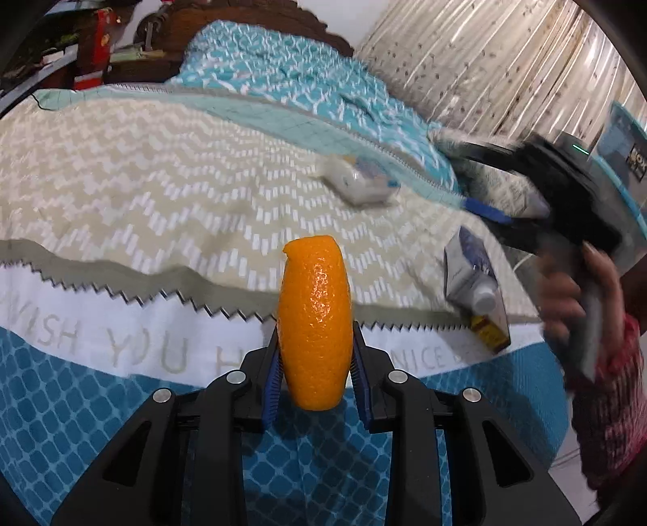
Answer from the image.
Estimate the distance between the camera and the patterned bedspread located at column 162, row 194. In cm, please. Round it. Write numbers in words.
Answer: Sixteen centimetres.
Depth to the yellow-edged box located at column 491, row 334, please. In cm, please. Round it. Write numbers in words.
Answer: Twenty-two centimetres.
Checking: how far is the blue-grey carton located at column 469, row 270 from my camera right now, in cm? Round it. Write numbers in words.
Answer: Twenty-one centimetres.
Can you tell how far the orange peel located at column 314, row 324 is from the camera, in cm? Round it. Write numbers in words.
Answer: Nine centimetres.
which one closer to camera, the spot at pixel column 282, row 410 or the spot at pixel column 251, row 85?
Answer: The spot at pixel column 282, row 410.
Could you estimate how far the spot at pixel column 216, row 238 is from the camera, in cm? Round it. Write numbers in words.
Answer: Sixteen centimetres.
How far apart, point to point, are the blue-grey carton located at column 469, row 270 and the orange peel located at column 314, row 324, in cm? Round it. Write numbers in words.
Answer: Twenty centimetres.
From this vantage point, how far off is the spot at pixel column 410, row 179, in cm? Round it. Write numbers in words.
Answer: Forty-seven centimetres.
